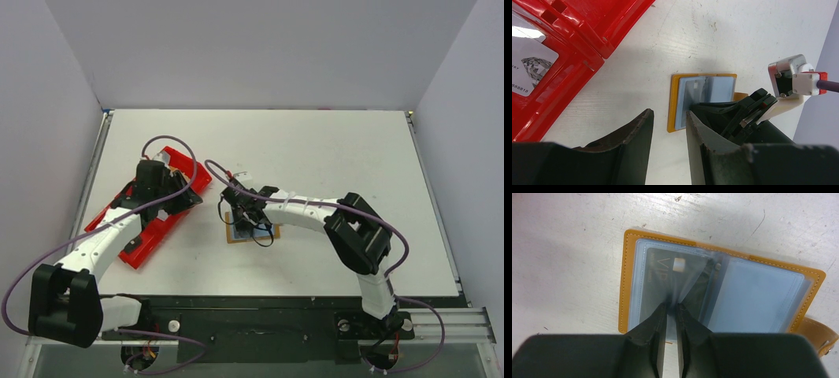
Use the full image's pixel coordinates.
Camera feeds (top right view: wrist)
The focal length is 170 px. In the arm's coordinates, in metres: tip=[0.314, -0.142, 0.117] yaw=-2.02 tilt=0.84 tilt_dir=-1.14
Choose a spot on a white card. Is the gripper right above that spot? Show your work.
White card: pixel (531, 58)
Where the gripper would land: (627, 89)
Error right in the picture ≈ -0.097 m
Error up in the picture ≈ 0.047 m
Picture right, in the arm's axes = (cos(yaw), sin(yaw)) = (cos(-2.02), sin(-2.02)) = (-0.434, -0.901)
Picture up, in the arm's axes = (-sin(yaw), cos(yaw)) = (0.901, -0.434)
Move = error right × picture right + error up × picture up = -0.097 × (-0.434, -0.901) + 0.047 × (0.901, -0.434) = (0.084, 0.067) m
Goal = tip + move = (0.314, -0.142) + (0.084, 0.067) = (0.398, -0.075) m
Length of the move = √(0.084² + 0.067²) = 0.107 m
Lined up (within 0.02 m)? 0.107 ≥ 0.02, so no
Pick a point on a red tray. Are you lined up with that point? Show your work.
Red tray: pixel (609, 23)
Where the gripper would land: (627, 89)
Error right in the picture ≈ -0.027 m
Error up in the picture ≈ 0.080 m
Picture right, in the arm's axes = (cos(yaw), sin(yaw)) = (cos(-2.02), sin(-2.02)) = (-0.434, -0.901)
Picture up, in the arm's axes = (-sin(yaw), cos(yaw)) = (0.901, -0.434)
Move = error right × picture right + error up × picture up = -0.027 × (-0.434, -0.901) + 0.080 × (0.901, -0.434) = (0.084, -0.010) m
Goal = tip + move = (0.314, -0.142) + (0.084, -0.010) = (0.398, -0.152) m
Length of the move = √(0.084² + (-0.010)²) = 0.085 m
Lined up (within 0.02 m)? 0.085 ≥ 0.02, so no
